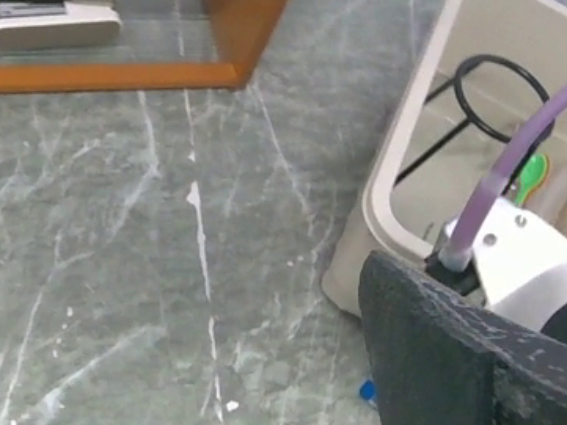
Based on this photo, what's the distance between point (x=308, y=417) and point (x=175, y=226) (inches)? The distance is about 6.7 in.
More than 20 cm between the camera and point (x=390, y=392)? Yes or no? No.
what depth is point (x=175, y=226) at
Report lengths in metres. It's about 0.518 m away.
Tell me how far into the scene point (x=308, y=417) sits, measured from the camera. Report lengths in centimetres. Roughly 48.6 cm from the viewpoint.
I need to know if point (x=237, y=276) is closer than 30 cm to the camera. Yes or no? No.
